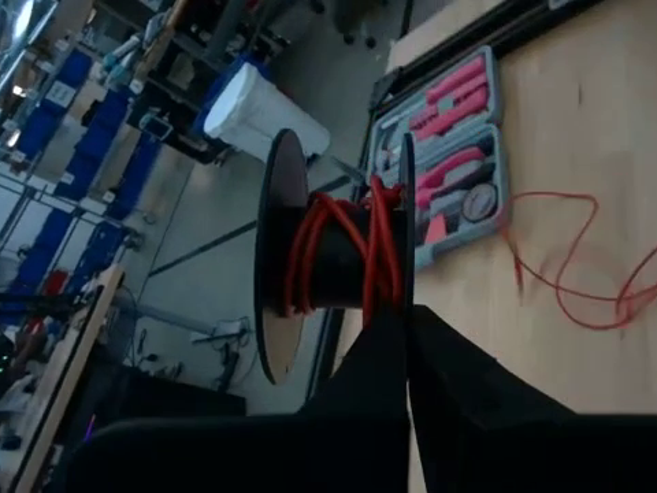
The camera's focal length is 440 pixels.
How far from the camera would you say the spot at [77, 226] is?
I'd estimate 5.36 metres.

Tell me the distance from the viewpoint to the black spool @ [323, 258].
0.12 metres from the camera.

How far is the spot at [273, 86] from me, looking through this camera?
That's 2.63 metres.

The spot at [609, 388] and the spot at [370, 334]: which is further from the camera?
Farther: the spot at [609, 388]

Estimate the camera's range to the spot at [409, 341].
Estimated at 0.09 metres.

